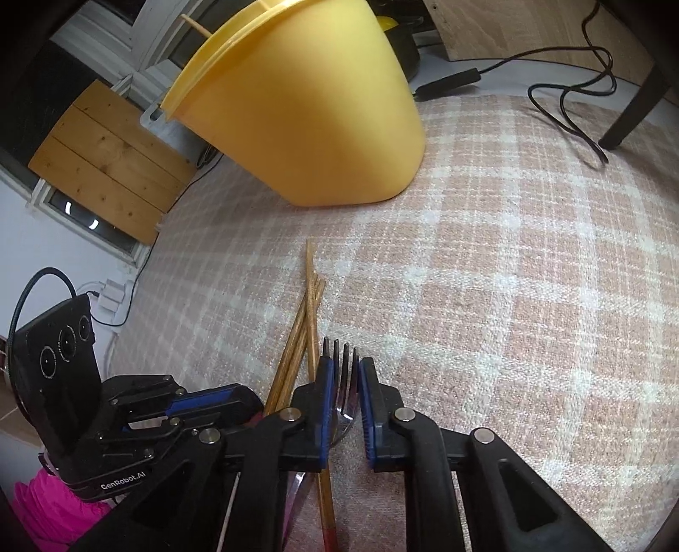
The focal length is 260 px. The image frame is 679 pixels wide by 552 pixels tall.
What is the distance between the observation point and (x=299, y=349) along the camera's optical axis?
0.15m

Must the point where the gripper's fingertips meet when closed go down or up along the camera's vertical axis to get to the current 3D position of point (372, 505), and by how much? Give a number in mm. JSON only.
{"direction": "down", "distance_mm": 66}

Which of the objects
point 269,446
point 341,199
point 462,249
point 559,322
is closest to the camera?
point 269,446

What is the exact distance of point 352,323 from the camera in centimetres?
14.4

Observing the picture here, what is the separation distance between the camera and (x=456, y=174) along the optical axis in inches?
5.71

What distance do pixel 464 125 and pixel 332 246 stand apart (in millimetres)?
145

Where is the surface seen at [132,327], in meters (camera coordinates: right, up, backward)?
(-0.403, -0.061, -0.381)

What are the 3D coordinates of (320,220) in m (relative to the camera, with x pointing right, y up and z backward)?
(-0.016, 0.057, -0.193)

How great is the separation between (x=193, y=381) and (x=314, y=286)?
0.15 m

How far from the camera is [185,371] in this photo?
21.9cm

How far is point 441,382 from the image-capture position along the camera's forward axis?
0.353ft

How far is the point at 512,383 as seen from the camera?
0.297ft

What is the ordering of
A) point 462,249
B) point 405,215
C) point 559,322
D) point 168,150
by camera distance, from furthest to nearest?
point 168,150
point 405,215
point 462,249
point 559,322

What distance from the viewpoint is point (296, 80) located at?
0.08 m

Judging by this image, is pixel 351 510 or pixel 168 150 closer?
pixel 351 510

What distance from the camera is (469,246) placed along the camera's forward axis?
0.12 metres

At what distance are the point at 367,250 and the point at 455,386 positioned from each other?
94 mm

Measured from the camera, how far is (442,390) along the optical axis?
0.349 feet

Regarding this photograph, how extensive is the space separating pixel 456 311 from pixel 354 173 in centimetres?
9.7

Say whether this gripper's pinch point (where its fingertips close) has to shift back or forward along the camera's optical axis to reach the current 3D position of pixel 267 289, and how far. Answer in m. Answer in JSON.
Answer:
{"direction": "forward", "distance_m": 0.064}

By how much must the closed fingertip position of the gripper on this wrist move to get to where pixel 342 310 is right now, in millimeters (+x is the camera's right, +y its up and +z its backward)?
(0, 28, -22)

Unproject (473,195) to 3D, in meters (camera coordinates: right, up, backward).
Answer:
(0.078, 0.059, -0.133)

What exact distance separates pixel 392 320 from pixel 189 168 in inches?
26.65

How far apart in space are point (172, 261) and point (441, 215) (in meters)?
0.39

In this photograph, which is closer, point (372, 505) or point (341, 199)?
point (372, 505)

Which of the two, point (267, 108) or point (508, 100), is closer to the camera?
point (267, 108)

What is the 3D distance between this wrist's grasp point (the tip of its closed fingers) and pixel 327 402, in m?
0.04
